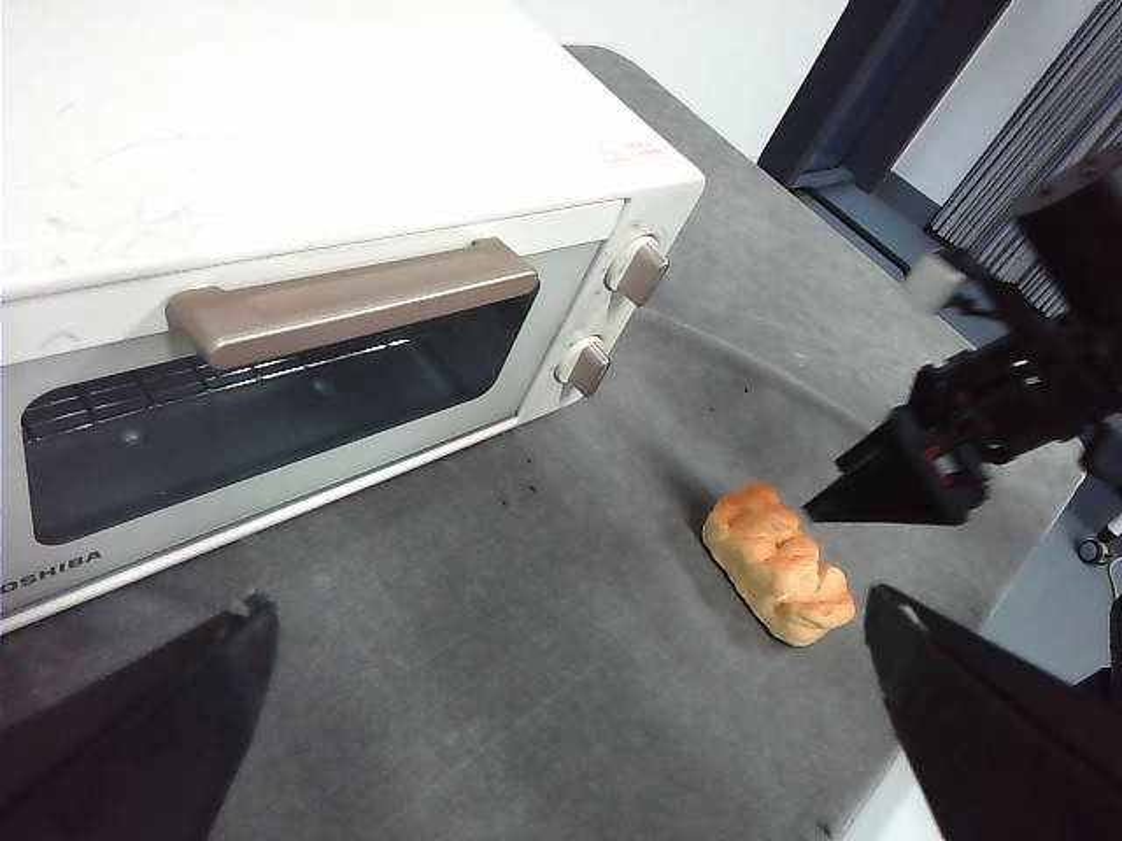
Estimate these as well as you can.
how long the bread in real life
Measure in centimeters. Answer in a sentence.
It measures roughly 10.3 cm.
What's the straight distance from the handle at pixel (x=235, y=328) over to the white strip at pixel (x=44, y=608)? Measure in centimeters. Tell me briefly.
16.9 cm
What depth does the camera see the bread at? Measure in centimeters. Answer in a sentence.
I'd say 47.4 cm.
